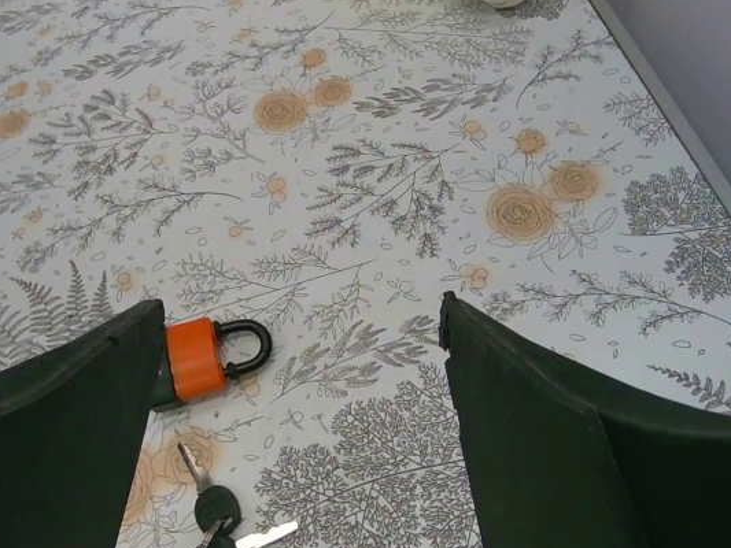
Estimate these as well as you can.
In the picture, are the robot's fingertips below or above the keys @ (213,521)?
Above.
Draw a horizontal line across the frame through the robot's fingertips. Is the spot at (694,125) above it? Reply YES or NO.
YES.
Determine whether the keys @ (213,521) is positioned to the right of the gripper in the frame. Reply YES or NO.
NO.
